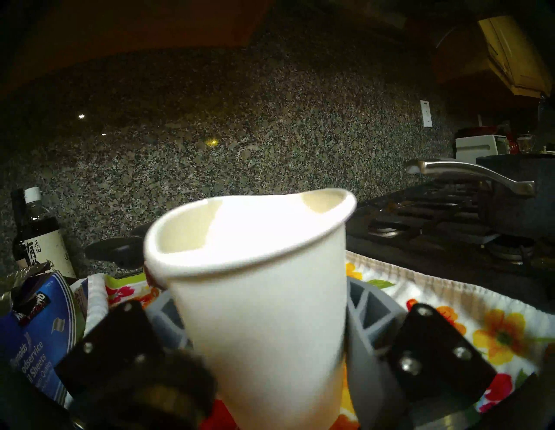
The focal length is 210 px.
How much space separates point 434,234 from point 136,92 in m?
0.59

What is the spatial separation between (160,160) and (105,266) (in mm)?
244

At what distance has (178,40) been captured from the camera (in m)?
0.37

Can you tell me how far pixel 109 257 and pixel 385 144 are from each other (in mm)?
783

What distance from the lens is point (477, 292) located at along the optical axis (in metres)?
0.14

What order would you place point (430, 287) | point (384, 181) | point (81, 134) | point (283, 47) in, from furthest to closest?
point (384, 181), point (283, 47), point (81, 134), point (430, 287)

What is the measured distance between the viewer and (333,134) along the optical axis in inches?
23.03

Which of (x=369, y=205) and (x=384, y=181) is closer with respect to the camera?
(x=369, y=205)

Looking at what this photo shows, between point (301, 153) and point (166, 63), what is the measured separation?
1.221 feet

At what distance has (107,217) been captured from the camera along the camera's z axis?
373 millimetres

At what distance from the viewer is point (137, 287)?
0.32m

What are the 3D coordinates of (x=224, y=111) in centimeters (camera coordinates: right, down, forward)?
(-11.6, -23.2, 45.1)

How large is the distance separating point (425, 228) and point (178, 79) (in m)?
0.55

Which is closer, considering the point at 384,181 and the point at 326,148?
the point at 326,148

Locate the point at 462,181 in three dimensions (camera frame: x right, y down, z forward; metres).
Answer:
(0.641, -0.120, 0.638)

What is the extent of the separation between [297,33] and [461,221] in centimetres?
59.4

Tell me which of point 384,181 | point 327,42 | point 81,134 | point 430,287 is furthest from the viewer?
point 384,181

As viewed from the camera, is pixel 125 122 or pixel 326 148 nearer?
pixel 125 122

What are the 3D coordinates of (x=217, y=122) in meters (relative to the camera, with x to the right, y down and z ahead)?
(-0.130, -0.206, 0.447)

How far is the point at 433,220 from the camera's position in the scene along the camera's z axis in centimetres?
33.8

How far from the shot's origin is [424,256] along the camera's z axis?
24.1cm

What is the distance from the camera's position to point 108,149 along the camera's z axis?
36.1cm

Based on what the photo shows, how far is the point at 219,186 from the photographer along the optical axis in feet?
1.52
